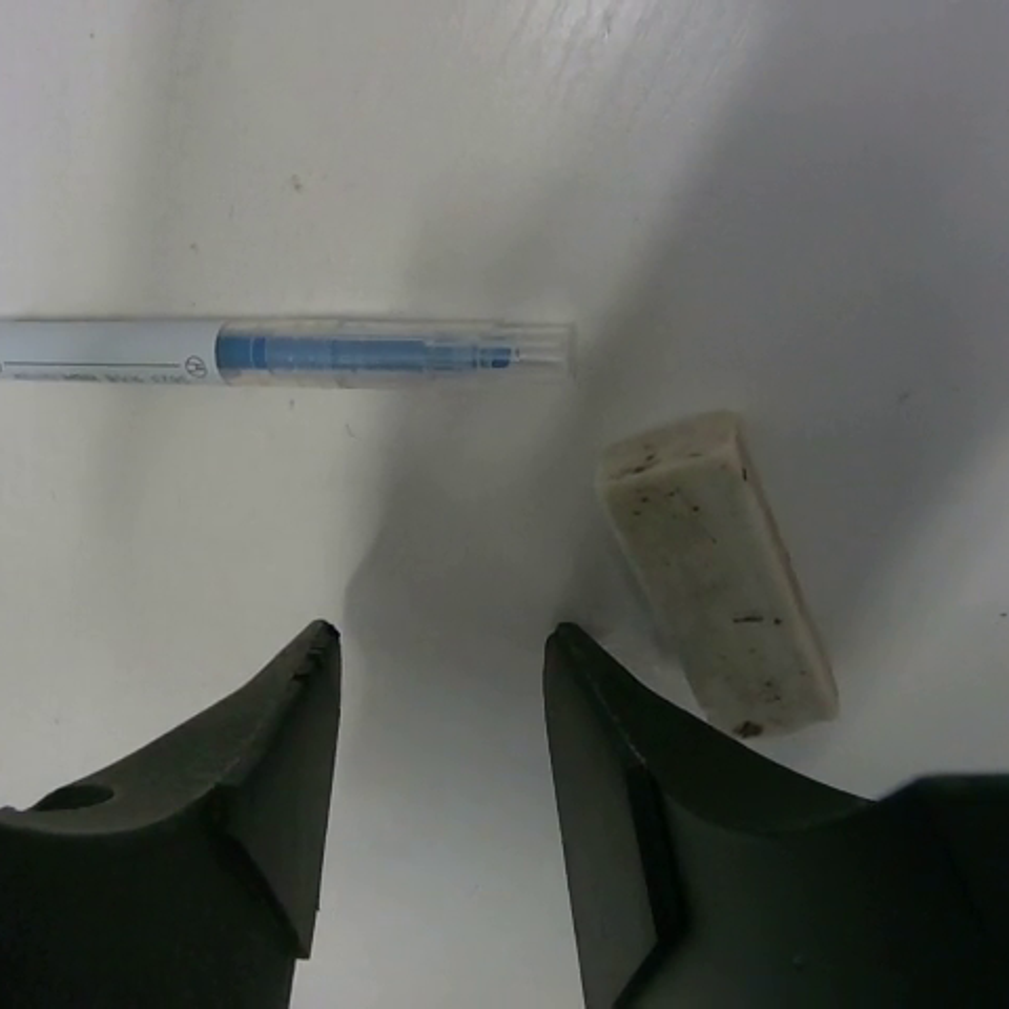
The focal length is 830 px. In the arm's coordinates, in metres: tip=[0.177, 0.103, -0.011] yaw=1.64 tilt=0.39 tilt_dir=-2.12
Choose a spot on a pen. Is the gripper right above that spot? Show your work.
Pen: at (194, 349)
Spot straight below the gripper: (452, 619)
Gap right in the image: about -0.038 m
Gap up in the image: about 0.053 m
Image right, in the arm's axes = (cos(yaw), sin(yaw)) = (cos(1.64), sin(1.64)) = (-0.069, 0.998)
Image up, in the arm's axes = (-sin(yaw), cos(yaw)) = (-0.998, -0.069)
Move = gap right * image right + gap up * image up = -0.038 * (-0.069, 0.998) + 0.053 * (-0.998, -0.069) = (-0.050, -0.042) m
Goal = tip + move = (0.177, 0.103) + (-0.050, -0.042) = (0.127, 0.061) m
Distance to move = sqrt((-0.050)^2 + (-0.042)^2) = 0.065 m
Lined up (within 0.02 m)? 0.065 >= 0.02, so no
